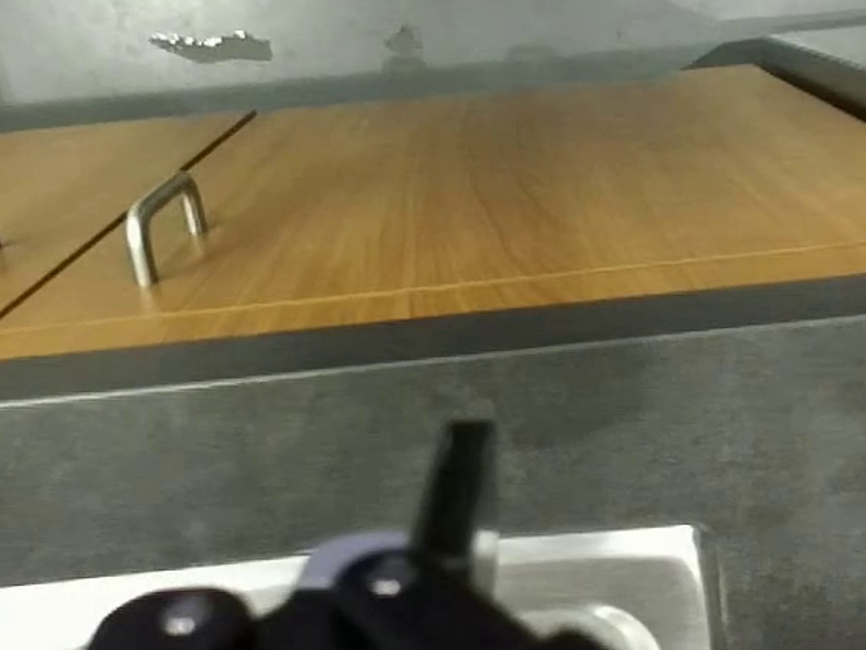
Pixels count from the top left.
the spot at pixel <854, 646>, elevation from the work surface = 0.0cm.
